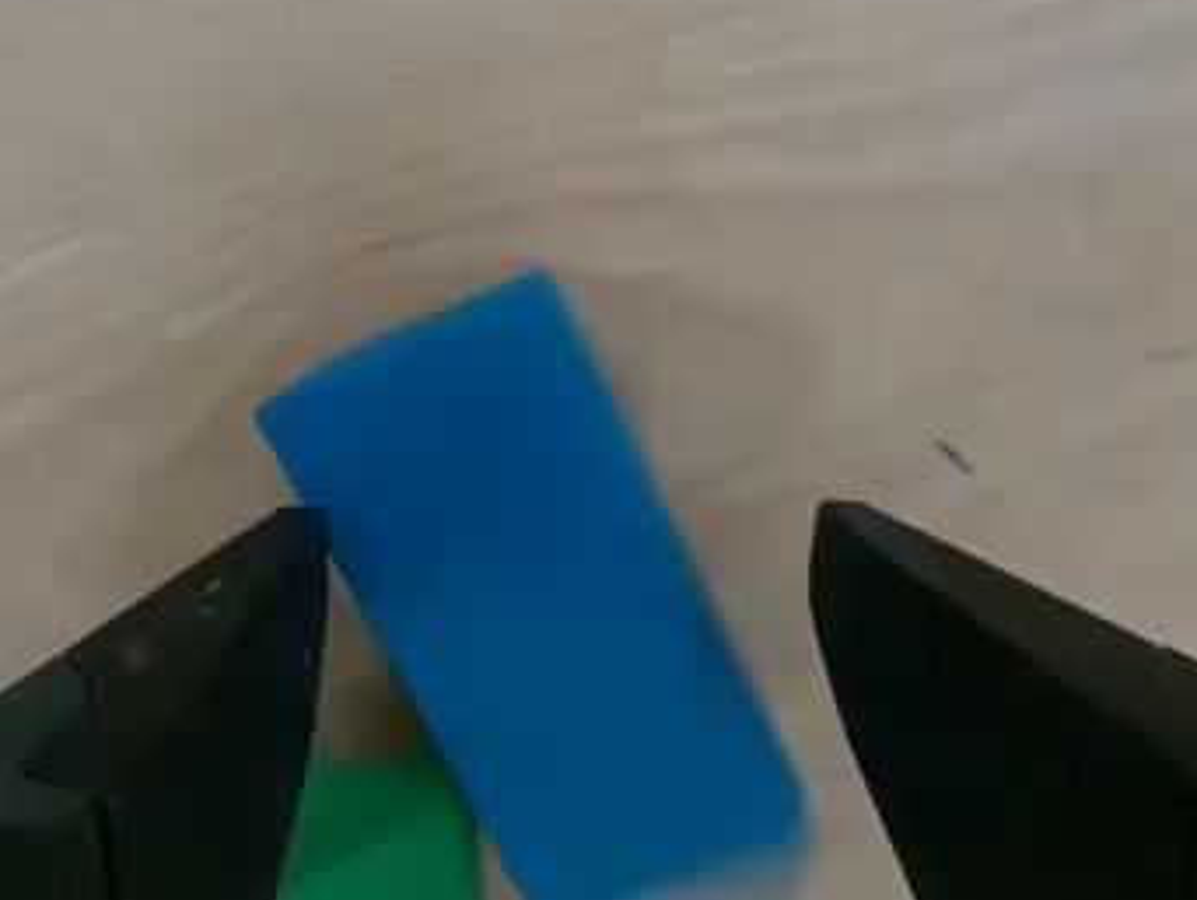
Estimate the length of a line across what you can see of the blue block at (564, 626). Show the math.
Real span: about 2.9 cm
Edge pixels: (419, 704), (690, 559)
Span in the image = sqrt((690 - 419)^2 + (704 - 559)^2) = 307 px
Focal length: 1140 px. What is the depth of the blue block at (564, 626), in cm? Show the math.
Distance from the camera = focal length * real span / span in the image = 1140 * 2.9 / 307 = 10.8 cm
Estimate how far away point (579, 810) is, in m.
0.107
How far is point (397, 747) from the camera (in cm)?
11.9
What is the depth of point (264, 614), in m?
0.082
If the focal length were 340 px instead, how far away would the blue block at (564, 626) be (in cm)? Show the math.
Distance from the camera = focal length * real span / span in the image = 340 * 2.9 / 307 = 3.2 cm
